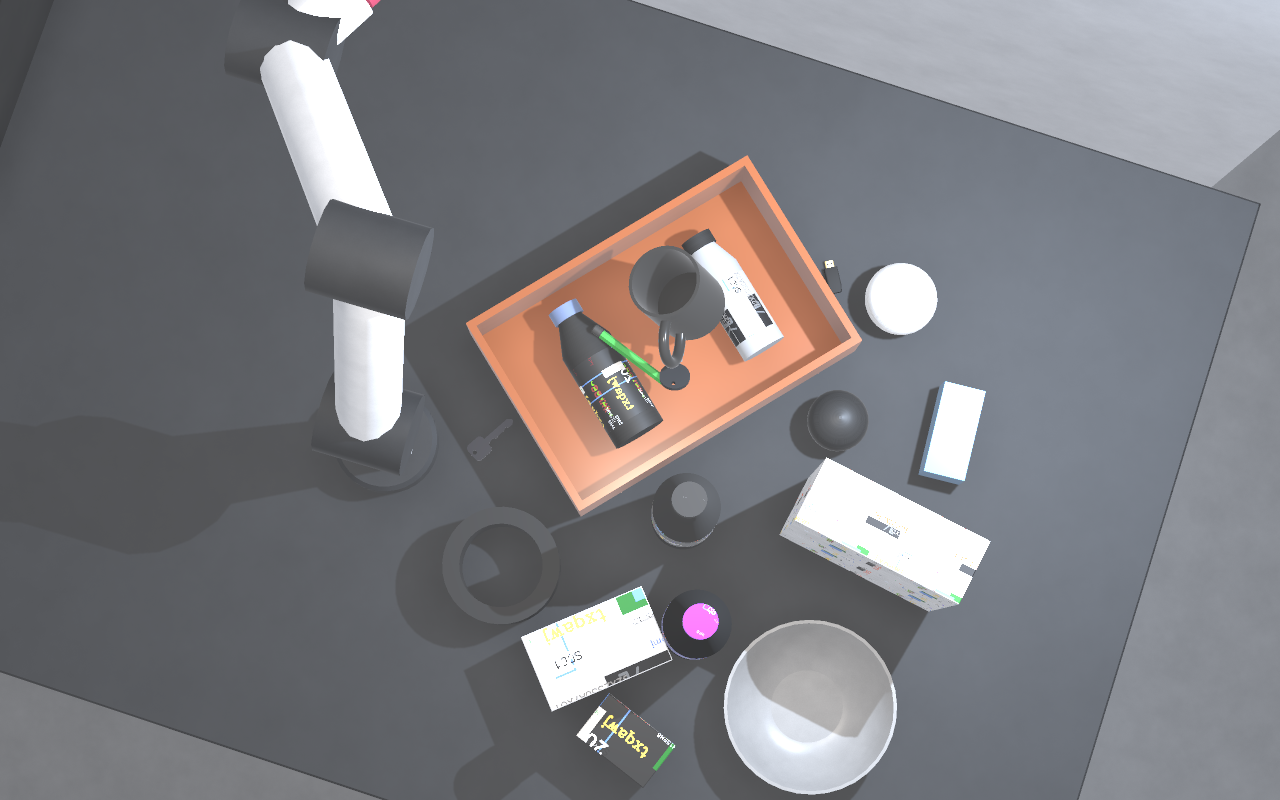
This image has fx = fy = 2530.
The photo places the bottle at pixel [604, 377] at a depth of 2.31 m.
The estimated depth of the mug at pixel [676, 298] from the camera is 2.34 m.
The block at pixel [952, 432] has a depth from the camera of 2.32 m.
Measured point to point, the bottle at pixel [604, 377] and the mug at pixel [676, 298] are 0.10 m apart.
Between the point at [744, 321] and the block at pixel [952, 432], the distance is 0.22 m.
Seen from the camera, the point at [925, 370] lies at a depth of 2.37 m.
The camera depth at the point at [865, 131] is 2.40 m.
